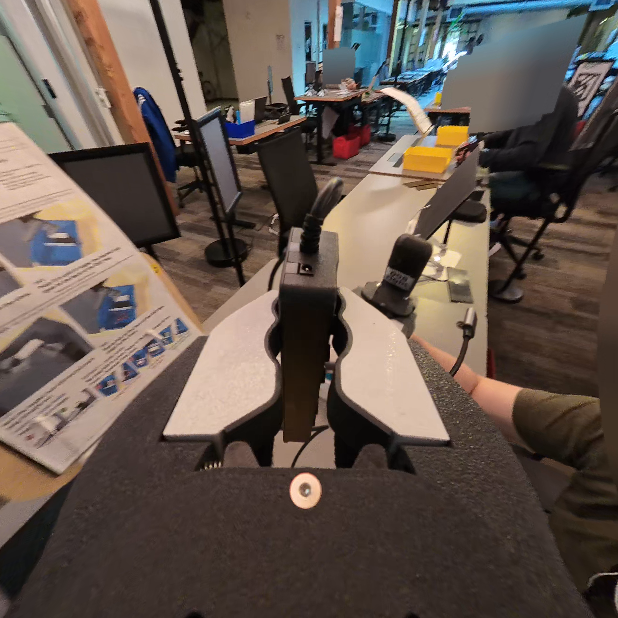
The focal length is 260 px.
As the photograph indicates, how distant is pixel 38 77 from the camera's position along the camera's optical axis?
2.642m

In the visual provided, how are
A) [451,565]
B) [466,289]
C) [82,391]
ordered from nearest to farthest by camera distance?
1. [451,565]
2. [82,391]
3. [466,289]

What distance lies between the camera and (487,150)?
165.8 centimetres

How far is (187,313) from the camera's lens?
1.725 feet

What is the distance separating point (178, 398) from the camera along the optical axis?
71mm

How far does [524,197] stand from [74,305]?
228.8cm

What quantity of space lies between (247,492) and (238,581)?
12 mm

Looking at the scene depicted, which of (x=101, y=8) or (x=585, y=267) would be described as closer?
(x=585, y=267)

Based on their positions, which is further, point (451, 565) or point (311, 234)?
point (311, 234)

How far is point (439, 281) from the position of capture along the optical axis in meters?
0.950

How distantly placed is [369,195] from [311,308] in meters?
1.645

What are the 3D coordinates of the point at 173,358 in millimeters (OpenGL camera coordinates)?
(-260, -95, -496)

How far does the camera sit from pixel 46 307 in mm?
357

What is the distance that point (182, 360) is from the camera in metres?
0.083

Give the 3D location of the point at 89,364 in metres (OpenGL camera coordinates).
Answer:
(-0.334, -0.085, -0.396)

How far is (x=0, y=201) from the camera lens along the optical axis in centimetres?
34.3

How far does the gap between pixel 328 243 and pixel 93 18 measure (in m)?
3.192

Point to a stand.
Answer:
(226, 252)

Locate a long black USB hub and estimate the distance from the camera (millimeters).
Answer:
[306, 334], 113 millimeters
